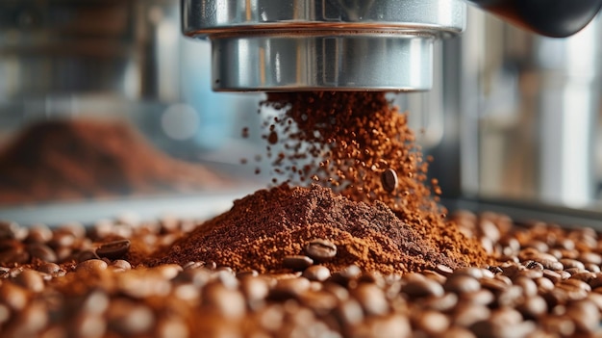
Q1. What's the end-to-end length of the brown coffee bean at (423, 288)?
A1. 1.0 cm

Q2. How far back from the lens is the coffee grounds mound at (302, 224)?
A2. 34.6 cm

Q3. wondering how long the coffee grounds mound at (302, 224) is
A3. 9.1 cm

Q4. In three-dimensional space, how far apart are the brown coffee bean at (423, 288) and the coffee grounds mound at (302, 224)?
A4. 5.2 cm

